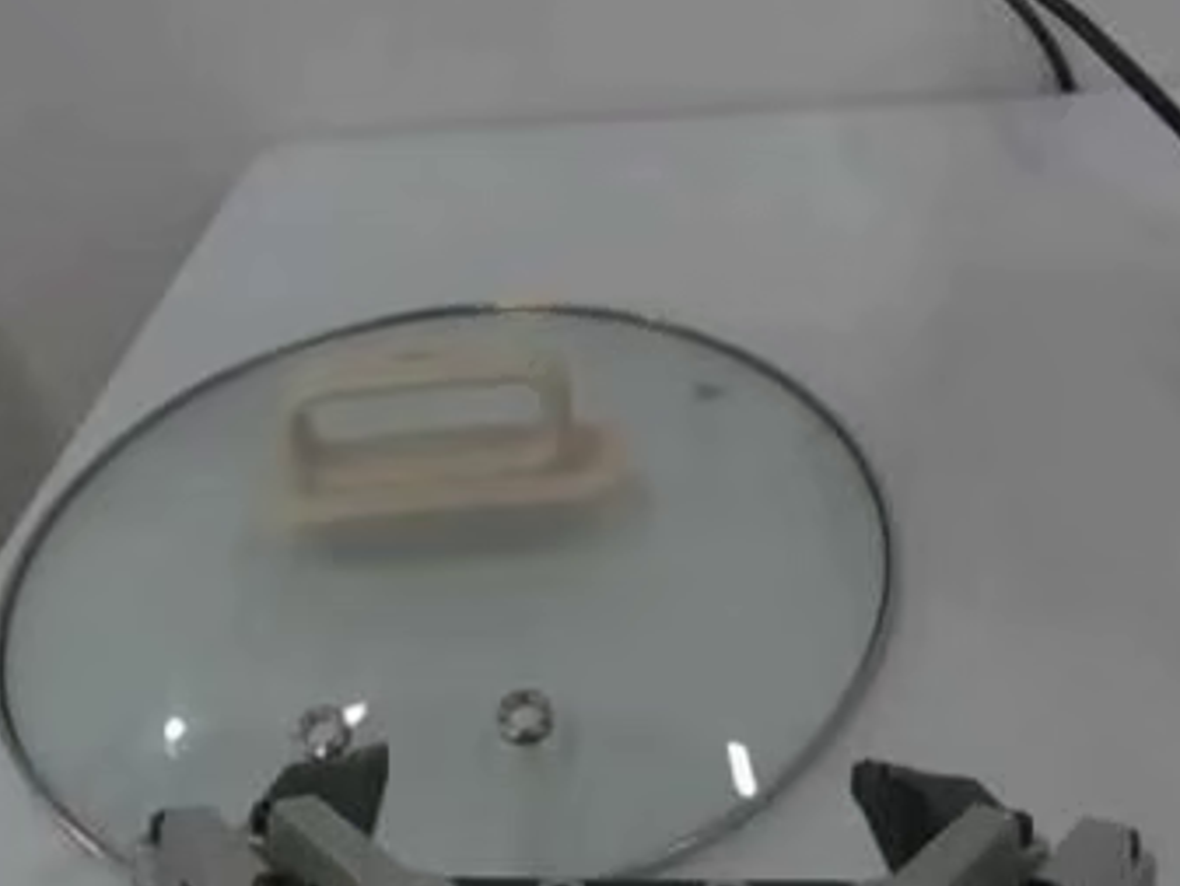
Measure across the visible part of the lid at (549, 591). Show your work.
Real size ≈ 27.2 cm
Edges: (8, 591), (887, 591)
Apparent size = 887 − 8 = 879 px
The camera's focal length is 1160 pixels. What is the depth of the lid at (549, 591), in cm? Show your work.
Depth = focal length × real size ÷ apparent size = 1160 × 27.2 ÷ 879 = 35.9 cm
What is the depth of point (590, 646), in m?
0.33
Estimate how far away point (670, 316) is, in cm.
47.1
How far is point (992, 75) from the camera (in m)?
0.62
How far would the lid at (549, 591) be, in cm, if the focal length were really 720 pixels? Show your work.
Depth = focal length × real size ÷ apparent size = 720 × 27.2 ÷ 879 = 22.3 cm
